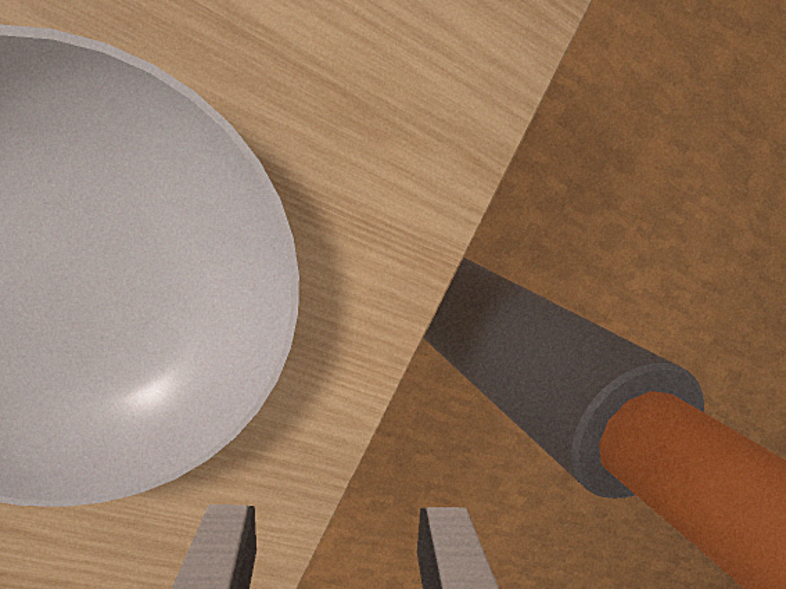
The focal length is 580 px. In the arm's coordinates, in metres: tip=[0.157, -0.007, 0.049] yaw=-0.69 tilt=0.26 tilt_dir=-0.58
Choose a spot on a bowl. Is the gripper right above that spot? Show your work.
Bowl: at (76, 269)
Going straight down, the gripper lands at: (262, 328)
Gap right in the image ≈ -0.074 m
Gap up in the image ≈ 0.023 m
Image right, in the arm's axes = (cos(yaw), sin(yaw)) = (cos(-0.69), sin(-0.69)) = (0.771, -0.637)
Image up, in the arm's axes = (-sin(yaw), cos(yaw)) = (0.637, 0.771)
Move = gap right × image right + gap up × image up = -0.074 × (0.771, -0.637) + 0.023 × (0.637, 0.771) = (-0.042, 0.065) m
Goal = tip + move = (0.157, -0.007) + (-0.042, 0.065) = (0.115, 0.058) m
Length of the move = √((-0.042)² + 0.065²) = 0.077 m
Lined up (within 0.02 m)? 0.077 ≥ 0.02, so no
